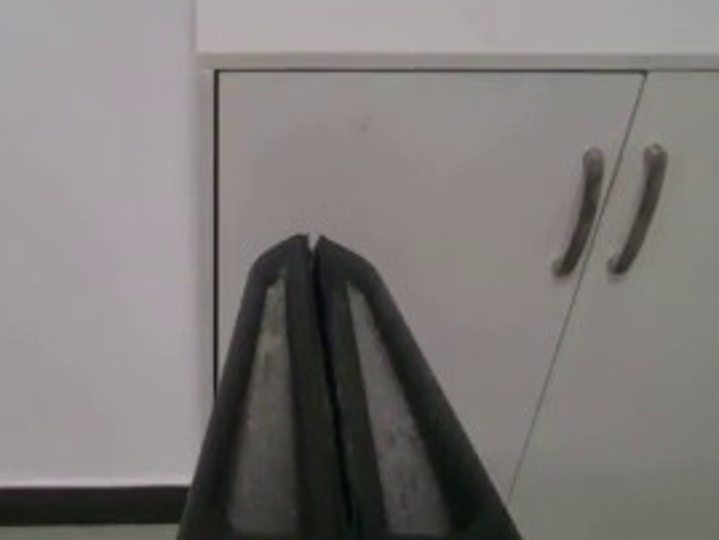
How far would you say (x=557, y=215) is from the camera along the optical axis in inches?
20.39

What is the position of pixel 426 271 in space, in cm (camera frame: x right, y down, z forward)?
(3.7, 0.1, 52.4)

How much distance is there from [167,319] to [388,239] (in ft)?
1.303

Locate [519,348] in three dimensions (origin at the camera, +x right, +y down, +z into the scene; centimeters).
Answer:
(10.0, 5.2, 58.2)

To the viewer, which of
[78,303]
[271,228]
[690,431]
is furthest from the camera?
[78,303]

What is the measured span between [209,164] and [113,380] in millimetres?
493

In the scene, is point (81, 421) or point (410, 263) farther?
point (81, 421)

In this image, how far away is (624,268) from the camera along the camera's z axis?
54.6 centimetres

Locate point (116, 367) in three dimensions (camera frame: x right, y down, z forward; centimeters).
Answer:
(-24.9, 10.0, 86.5)

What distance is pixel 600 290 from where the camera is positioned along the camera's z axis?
1.841 feet

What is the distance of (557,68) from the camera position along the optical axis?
1.510 feet

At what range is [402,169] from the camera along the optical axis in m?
0.477

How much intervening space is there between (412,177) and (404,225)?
31 mm

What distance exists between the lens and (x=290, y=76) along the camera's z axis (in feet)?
1.409

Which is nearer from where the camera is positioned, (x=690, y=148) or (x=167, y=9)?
(x=690, y=148)

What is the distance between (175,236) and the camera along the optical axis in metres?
0.781

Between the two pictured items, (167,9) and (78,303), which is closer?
(167,9)

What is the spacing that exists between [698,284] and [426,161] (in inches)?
8.14

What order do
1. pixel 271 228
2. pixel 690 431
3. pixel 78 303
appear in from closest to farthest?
pixel 271 228, pixel 690 431, pixel 78 303

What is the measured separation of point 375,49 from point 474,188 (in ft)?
0.338

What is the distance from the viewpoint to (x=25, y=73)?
66.9 cm

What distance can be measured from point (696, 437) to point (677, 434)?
1.4cm

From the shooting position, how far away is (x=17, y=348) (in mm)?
830
